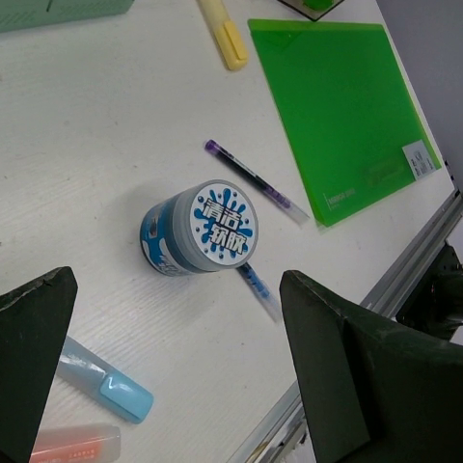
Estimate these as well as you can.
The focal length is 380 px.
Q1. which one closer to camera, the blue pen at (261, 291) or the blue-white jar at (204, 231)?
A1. The blue-white jar

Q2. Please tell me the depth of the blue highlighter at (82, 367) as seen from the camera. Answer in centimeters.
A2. 25.3 centimeters

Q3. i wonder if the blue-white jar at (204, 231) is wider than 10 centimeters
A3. No

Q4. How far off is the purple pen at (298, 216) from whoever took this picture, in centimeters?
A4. 41.1 centimeters

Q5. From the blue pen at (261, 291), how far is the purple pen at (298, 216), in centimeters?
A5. 10.3 centimeters

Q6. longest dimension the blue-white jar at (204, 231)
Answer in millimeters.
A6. 89 millimeters

